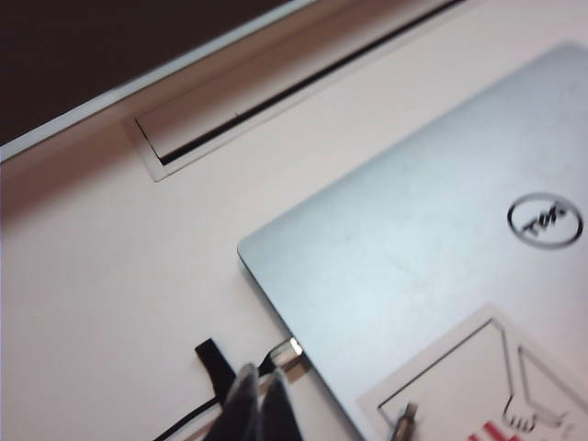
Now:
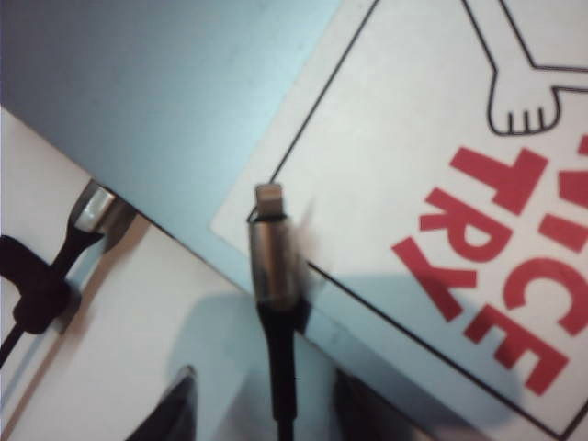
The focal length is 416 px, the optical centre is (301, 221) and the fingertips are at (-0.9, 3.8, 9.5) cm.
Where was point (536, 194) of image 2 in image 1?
out of view
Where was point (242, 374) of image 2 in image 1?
out of view
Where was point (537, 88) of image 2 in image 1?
[527, 412]
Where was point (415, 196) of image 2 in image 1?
[464, 434]
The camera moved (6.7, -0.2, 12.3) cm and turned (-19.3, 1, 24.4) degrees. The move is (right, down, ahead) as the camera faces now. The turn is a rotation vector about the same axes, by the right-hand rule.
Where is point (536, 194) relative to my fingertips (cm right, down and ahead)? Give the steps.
Match in image 1: out of view, so can't triangulate
Estimated depth ≈ 8.0 cm
Right of the camera = (x − centre x) × depth / focal length = (536 − 301) × 8.0 / 416 = 4.5 cm
Down from the camera = (y − centre y) × depth / focal length = (194 − 221) × 8.0 / 416 = -0.5 cm
From the fingertips = (right, down, depth) − fingertips = (4.5, -0.5, 8.0) − (-0.9, 3.8, 9.5) = (5.4, -4.3, -1.5) cm
Between the fingers? no
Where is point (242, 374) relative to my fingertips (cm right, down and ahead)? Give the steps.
Match in image 1: out of view, so can't triangulate
Estimated depth ≈ 11.8 cm
Right of the camera = (x − centre x) × depth / focal length = (242 − 301) × 11.8 / 416 = -1.7 cm
Down from the camera = (y − centre y) × depth / focal length = (374 − 221) × 11.8 / 416 = 4.3 cm
From the fingertips = (right, down, depth) − fingertips = (-1.7, 4.3, 11.8) − (-0.9, 3.8, 9.5) = (-0.8, 0.5, 2.3) cm
Between the fingers? no
